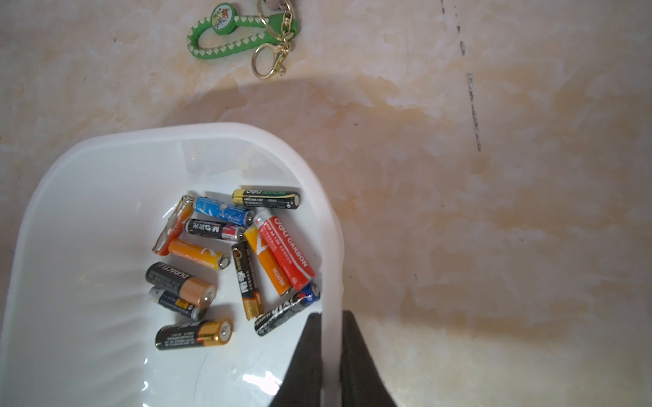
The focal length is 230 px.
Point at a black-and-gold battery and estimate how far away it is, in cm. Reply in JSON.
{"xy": [204, 332], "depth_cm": 13.9}
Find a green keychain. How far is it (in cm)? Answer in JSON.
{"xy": [282, 26], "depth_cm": 15.6}
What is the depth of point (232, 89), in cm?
17.2
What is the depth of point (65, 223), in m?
0.12
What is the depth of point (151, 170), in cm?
14.2
